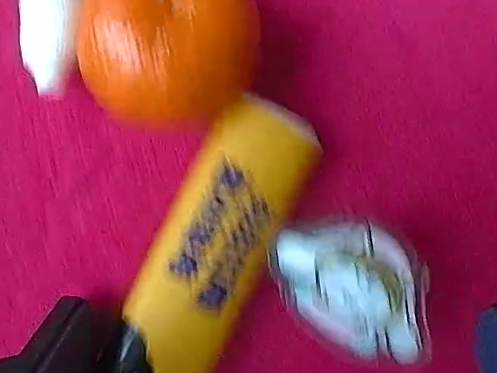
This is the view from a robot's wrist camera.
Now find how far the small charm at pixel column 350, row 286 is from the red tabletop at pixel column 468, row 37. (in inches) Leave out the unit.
3.3

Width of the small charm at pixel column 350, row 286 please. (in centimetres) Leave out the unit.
3.2

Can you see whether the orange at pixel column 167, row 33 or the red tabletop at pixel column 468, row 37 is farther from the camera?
red tabletop

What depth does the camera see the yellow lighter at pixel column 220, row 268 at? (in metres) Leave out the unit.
0.111

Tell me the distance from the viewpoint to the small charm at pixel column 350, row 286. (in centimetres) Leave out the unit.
11.6

